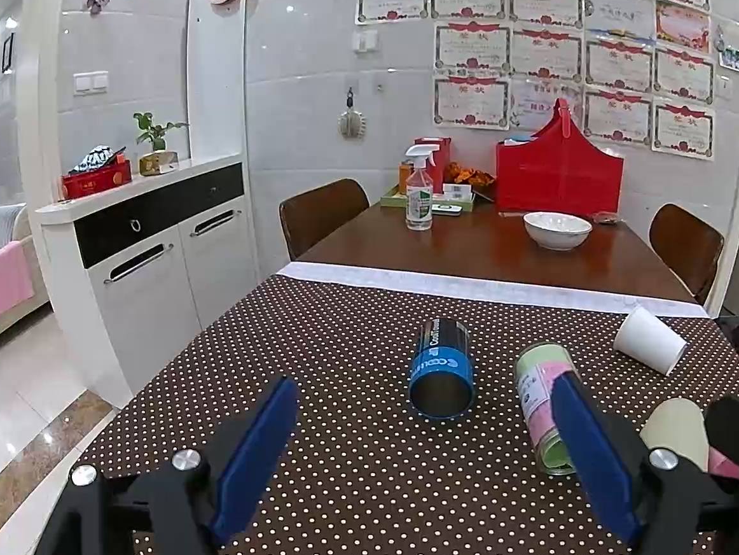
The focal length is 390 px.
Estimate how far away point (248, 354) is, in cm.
48.8
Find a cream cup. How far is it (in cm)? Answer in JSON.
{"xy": [676, 427], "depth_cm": 27.3}
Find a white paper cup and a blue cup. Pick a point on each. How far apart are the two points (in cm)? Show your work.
White paper cup: at (649, 339), depth: about 44.4 cm
Blue cup: at (441, 377), depth: about 37.8 cm
Gap in the image plane: about 27.8 cm
Depth gap = 44.4 - 37.8 = 6.6 cm
Distance = sqrt(gap in the image plane^2 + depth gap^2) = sqrt(27.8^2 + 6.6^2) = 28.6 cm
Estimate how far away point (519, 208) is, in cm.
123.4
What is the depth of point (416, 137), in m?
1.41
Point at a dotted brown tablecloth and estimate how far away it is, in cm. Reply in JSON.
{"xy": [355, 519], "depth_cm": 28.1}
